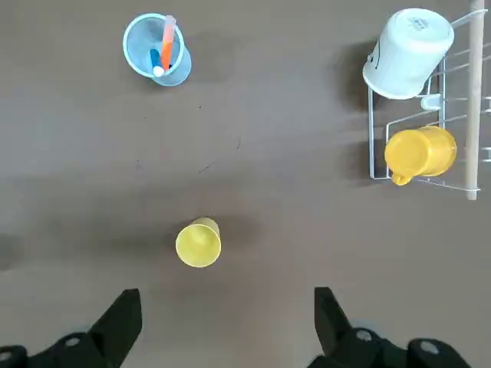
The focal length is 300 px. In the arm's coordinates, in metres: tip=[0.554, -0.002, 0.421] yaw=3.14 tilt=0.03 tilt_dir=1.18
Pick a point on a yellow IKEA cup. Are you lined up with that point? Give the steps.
Yellow IKEA cup: at (423, 151)
Where the gripper would land: (245, 183)
Error right in the image ≈ 0.242 m
Error up in the image ≈ 0.063 m
Image right, in the arm's axes = (cos(yaw), sin(yaw)) = (cos(3.14), sin(3.14)) = (-1.000, 0.002)
Image up, in the arm's axes = (-sin(yaw), cos(yaw)) = (-0.002, -1.000)
Move = error right × image right + error up × image up = 0.242 × (-1.000, 0.002) + 0.063 × (-0.002, -1.000) = (-0.242, -0.063) m
Goal = tip + move = (0.554, -0.002) + (-0.242, -0.063) = (0.312, -0.065) m
Length of the move = √((-0.242)² + (-0.063)²) = 0.250 m
Lined up (within 0.02 m)? 0.250 ≥ 0.02, so no
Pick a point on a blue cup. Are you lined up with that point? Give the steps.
Blue cup: at (143, 34)
Where the gripper would land: (245, 183)
Error right in the image ≈ -0.153 m
Error up in the image ≈ 0.246 m
Image right, in the arm's axes = (cos(yaw), sin(yaw)) = (cos(3.14), sin(3.14)) = (-1.000, 0.002)
Image up, in the arm's axes = (-sin(yaw), cos(yaw)) = (-0.002, -1.000)
Move = error right × image right + error up × image up = -0.153 × (-1.000, 0.002) + 0.246 × (-0.002, -1.000) = (0.153, -0.246) m
Goal = tip + move = (0.554, -0.002) + (0.153, -0.246) = (0.707, -0.248) m
Length of the move = √(0.153² + (-0.246)²) = 0.290 m
Lined up (within 0.02 m)? 0.290 ≥ 0.02, so no
